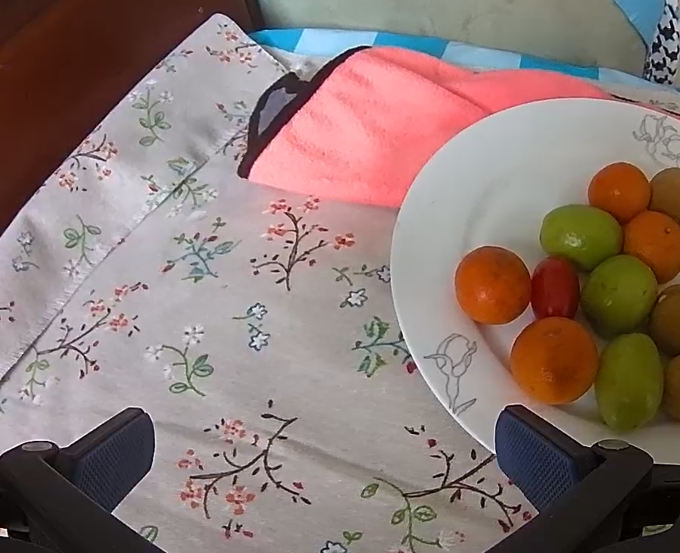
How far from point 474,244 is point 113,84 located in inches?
9.68

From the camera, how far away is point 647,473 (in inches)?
3.29

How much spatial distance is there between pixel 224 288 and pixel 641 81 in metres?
0.295

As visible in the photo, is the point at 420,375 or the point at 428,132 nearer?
the point at 420,375

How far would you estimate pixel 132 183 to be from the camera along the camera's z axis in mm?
314

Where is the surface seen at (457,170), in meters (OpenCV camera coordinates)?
(0.056, -0.050, 0.261)

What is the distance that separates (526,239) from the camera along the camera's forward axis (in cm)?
24.5

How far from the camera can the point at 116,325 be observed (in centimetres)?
26.8

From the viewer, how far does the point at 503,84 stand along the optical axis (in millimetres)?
292

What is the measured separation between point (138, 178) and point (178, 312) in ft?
0.324

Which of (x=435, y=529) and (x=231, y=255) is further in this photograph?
(x=231, y=255)

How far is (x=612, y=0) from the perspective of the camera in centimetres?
30.0

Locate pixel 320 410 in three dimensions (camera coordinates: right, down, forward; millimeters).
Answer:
(-8, 54, 223)

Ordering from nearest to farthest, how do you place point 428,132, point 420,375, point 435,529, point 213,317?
1. point 435,529
2. point 420,375
3. point 213,317
4. point 428,132

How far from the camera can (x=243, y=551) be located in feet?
0.638

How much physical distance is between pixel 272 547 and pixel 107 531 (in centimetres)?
14.1

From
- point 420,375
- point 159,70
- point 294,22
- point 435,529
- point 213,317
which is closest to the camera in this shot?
point 435,529

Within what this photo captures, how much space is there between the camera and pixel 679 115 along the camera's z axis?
0.896 feet

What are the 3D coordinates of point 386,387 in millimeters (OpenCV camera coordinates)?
(19, 45, 224)

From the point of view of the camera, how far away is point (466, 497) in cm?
19.4

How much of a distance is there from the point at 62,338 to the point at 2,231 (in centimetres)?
7.7

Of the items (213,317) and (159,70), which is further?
(159,70)

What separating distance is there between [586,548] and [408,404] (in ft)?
0.495
